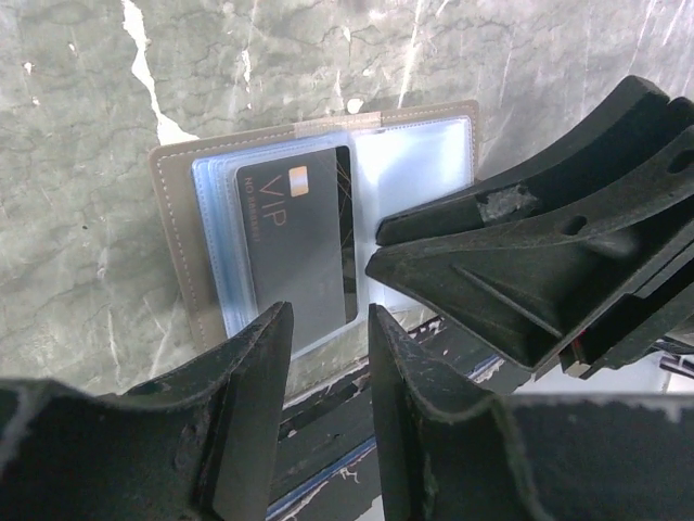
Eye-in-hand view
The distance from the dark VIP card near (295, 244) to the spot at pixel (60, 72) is 96 mm.
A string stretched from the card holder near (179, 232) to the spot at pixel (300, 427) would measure 127 mm.
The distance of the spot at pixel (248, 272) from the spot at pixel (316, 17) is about 105 mm.
